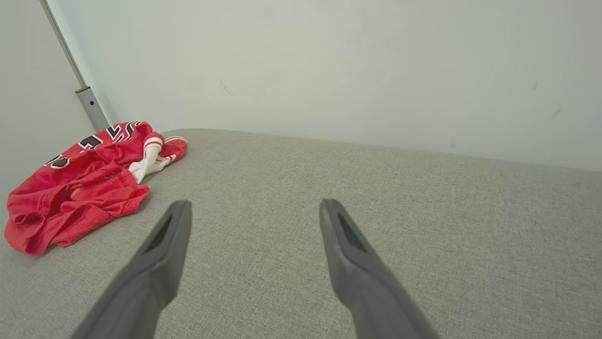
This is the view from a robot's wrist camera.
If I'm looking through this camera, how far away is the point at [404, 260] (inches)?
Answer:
9.9 inches from the camera.
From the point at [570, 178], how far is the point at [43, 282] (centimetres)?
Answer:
roughly 52.3 centimetres
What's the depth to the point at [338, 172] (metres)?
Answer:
About 0.369 metres from the camera.
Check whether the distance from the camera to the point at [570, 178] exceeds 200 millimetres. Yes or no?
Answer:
yes
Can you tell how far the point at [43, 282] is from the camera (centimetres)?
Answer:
Its depth is about 28.8 centimetres.
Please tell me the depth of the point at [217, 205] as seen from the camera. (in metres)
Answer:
Approximately 0.338 metres.
